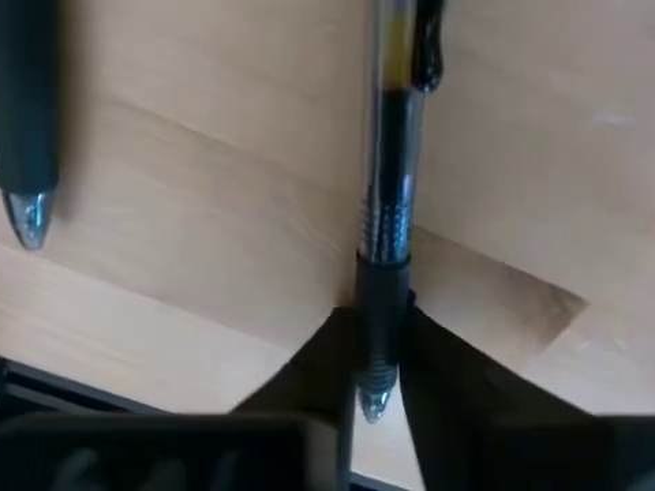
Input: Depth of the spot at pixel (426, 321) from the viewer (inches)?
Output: Approximately 3.7in
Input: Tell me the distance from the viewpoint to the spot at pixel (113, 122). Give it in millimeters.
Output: Approximately 84mm
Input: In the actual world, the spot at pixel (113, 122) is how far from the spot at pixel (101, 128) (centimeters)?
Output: Approximately 0.3cm
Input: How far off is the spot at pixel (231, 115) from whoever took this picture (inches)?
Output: Approximately 3.2in
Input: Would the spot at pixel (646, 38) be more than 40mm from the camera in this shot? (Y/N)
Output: Y
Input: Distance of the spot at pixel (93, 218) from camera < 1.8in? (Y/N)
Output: N
